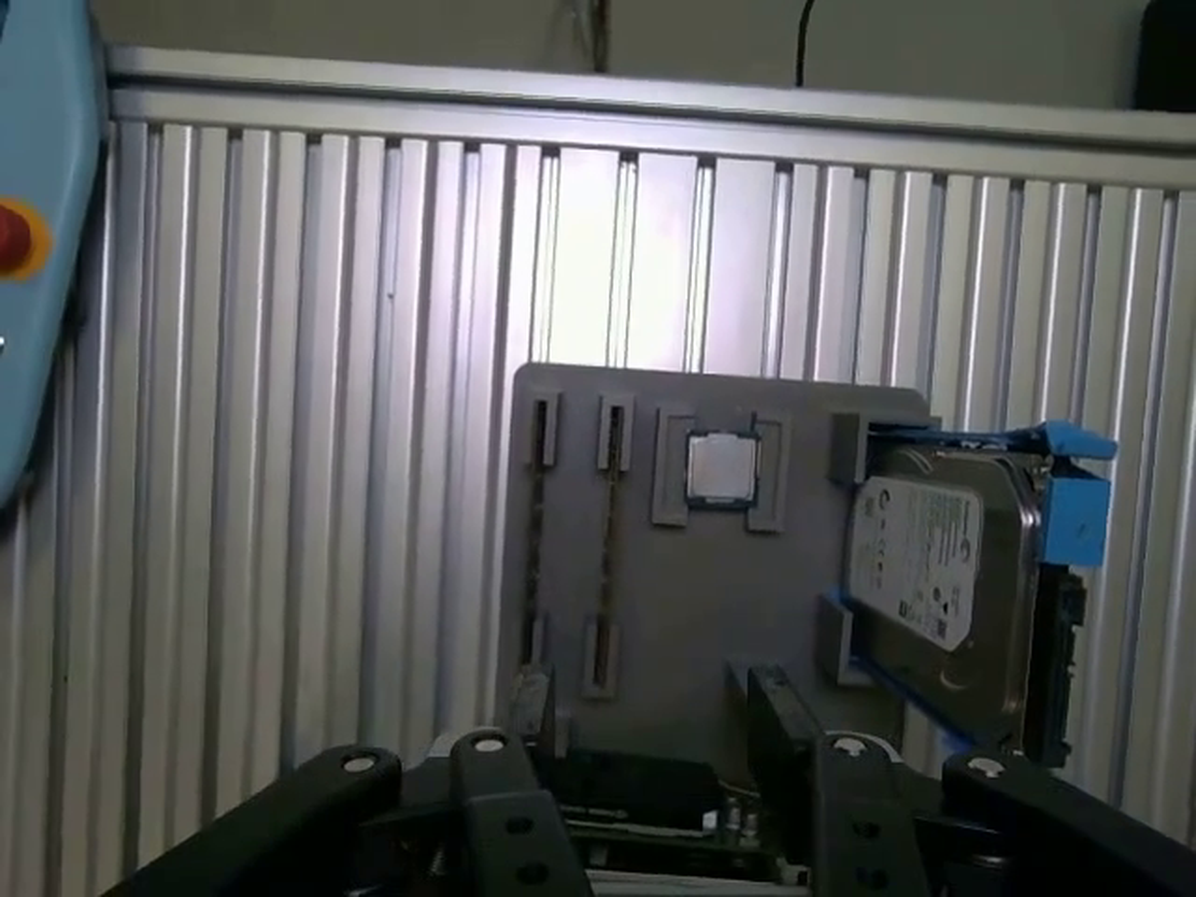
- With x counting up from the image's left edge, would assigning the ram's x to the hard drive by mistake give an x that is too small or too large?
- Too small
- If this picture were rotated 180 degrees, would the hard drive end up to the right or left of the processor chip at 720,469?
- Left
